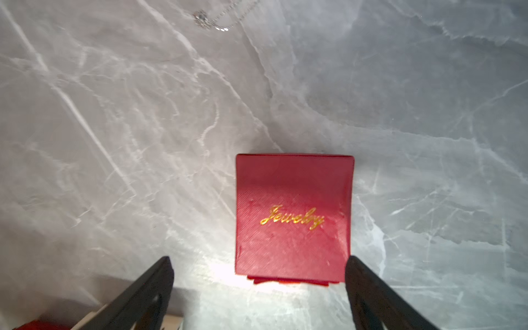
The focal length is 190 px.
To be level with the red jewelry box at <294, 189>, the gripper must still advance 4.9 cm.
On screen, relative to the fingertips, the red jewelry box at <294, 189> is higher.
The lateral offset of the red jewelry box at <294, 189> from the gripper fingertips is 2.5 cm to the right.
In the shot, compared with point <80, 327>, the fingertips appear higher.
